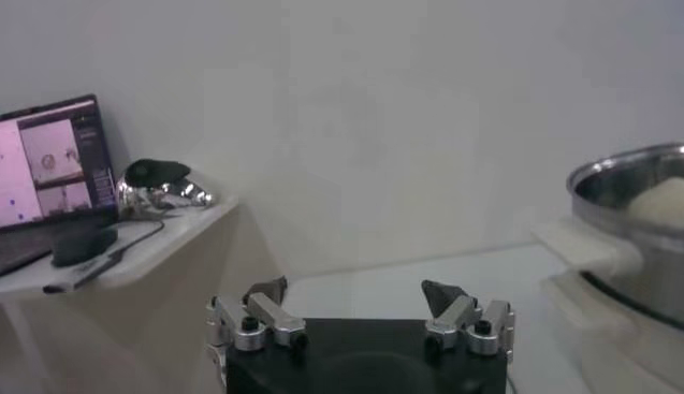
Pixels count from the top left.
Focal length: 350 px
the spot at (567,66) depth from viewpoint: 0.59 m
camera proximity the spot at (553,287) vs the spot at (604,26): the spot at (553,287)
depth at the spot at (106,367): 0.90 m
sensor-to-spot at (559,140) distance: 0.62 m
